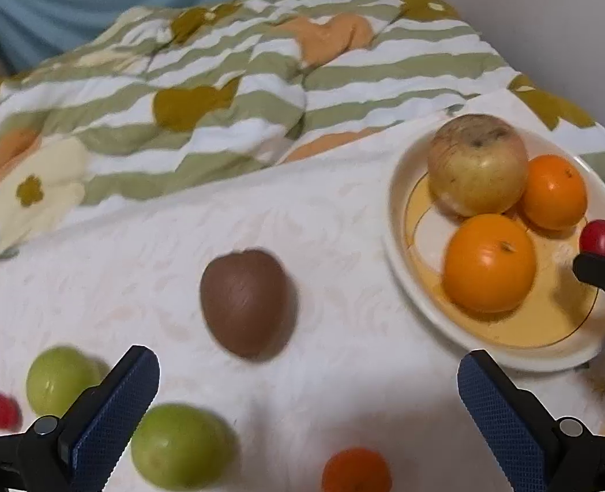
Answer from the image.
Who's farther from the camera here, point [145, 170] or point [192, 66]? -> point [192, 66]
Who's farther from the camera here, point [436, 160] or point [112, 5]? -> point [112, 5]
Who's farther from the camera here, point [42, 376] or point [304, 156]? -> point [304, 156]
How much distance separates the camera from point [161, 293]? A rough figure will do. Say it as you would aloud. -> nine inches
